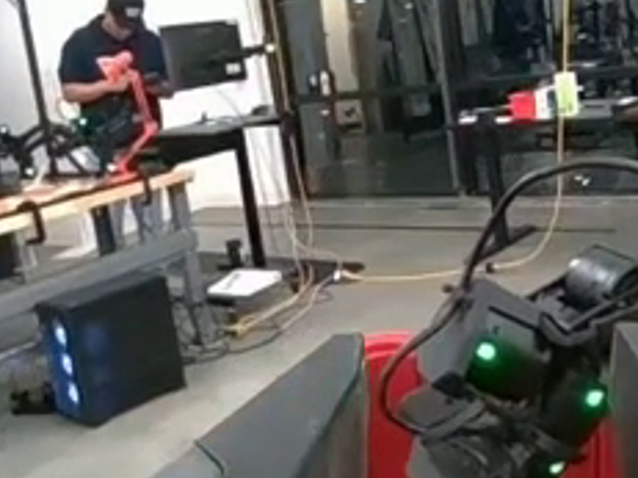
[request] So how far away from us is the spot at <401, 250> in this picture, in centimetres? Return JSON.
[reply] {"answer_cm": 555.8}
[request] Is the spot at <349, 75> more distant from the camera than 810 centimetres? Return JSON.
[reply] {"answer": false}
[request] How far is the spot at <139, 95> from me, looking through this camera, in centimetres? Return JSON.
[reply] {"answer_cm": 442.4}
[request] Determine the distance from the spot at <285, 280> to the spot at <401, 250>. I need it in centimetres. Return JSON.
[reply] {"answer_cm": 83.2}
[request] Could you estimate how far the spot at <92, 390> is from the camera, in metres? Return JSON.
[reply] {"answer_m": 3.758}
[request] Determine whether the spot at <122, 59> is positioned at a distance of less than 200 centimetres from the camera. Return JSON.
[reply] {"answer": false}
